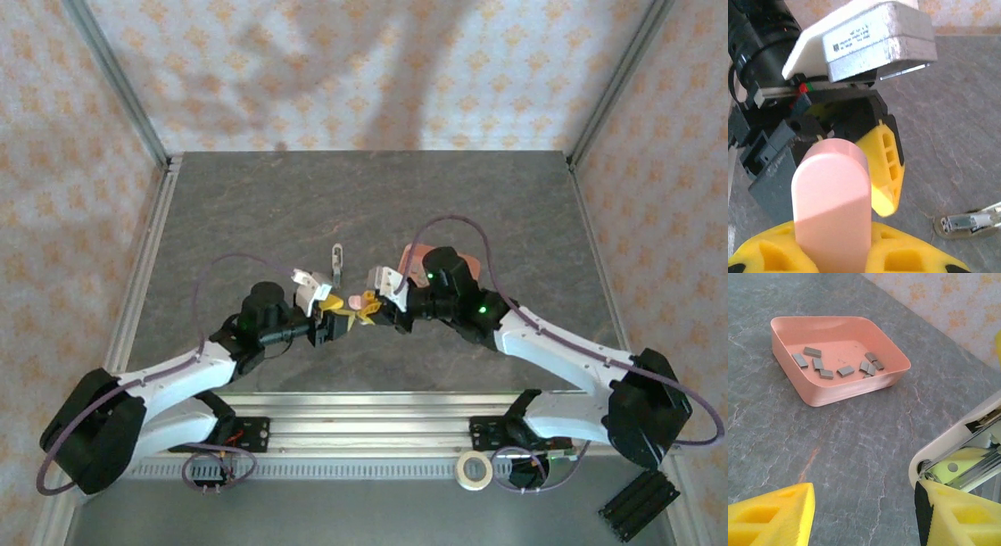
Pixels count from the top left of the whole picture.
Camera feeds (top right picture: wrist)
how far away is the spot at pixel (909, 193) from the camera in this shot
32.6 centimeters.
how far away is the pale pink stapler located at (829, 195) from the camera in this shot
6.5 centimeters.
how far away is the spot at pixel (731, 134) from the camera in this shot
14.5 centimeters.
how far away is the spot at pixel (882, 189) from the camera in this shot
17.7 centimeters.
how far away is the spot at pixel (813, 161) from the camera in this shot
6.3 centimeters.
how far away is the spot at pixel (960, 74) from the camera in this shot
52.5 centimeters.
